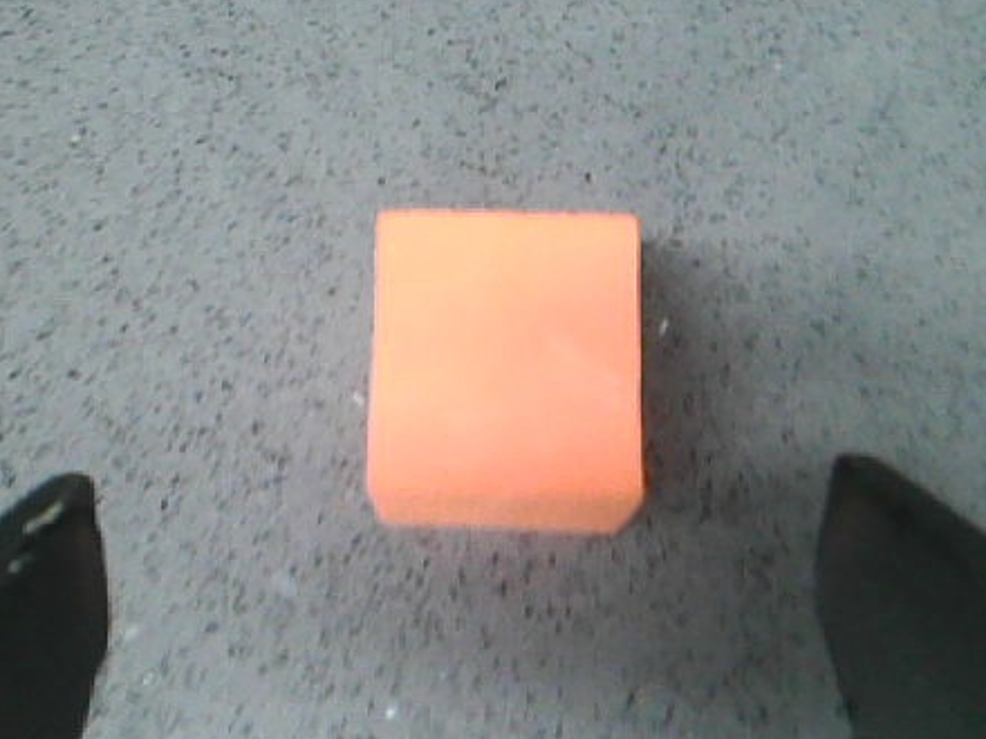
Q: How far should the end effector advance along its axis to be level with the orange cube?
A: 105 millimetres
